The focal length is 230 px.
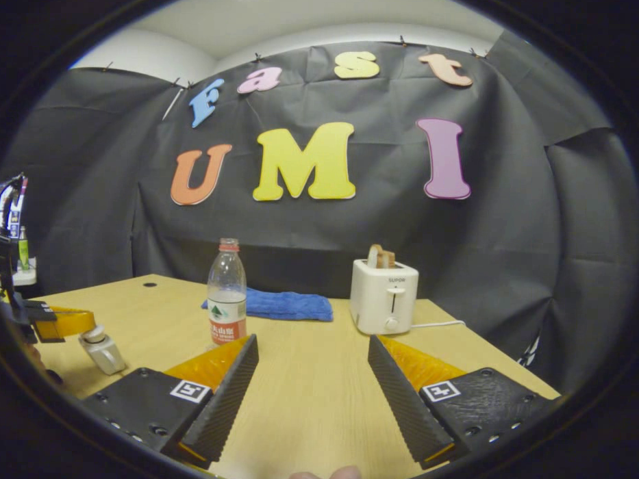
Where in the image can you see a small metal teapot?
[103, 350]

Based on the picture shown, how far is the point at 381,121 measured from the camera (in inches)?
25.54

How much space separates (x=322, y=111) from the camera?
2.366ft

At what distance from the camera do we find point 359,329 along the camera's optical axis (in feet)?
1.494

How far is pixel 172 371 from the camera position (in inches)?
2.82

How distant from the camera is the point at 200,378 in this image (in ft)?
0.247

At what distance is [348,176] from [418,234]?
29.7 cm

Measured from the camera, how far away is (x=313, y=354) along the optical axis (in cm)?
35.9

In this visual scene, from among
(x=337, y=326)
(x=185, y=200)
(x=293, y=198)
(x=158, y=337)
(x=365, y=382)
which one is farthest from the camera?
(x=185, y=200)

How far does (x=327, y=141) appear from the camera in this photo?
2.275 ft

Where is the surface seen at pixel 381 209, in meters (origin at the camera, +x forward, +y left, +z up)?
(0.635, -0.186, 0.102)

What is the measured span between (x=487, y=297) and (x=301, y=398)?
64.8 cm

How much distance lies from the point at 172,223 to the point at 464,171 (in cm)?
116.6

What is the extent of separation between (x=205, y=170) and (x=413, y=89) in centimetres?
96.5

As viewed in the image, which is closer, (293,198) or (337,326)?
(337,326)

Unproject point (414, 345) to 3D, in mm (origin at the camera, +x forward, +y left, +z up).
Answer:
(376, -200, -249)

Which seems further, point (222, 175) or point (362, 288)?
point (222, 175)

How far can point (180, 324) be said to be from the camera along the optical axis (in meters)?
0.394
